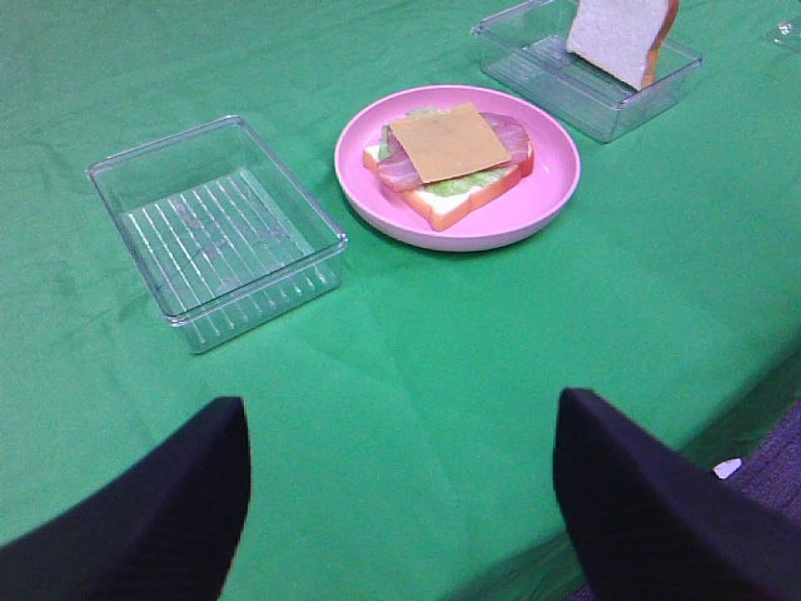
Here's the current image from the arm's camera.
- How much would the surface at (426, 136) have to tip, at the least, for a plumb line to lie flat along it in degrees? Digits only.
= 89
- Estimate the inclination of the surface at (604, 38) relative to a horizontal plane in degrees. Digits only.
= 84
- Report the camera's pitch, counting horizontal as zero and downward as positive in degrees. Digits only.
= 51
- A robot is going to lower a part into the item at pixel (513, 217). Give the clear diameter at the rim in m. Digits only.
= 0.200
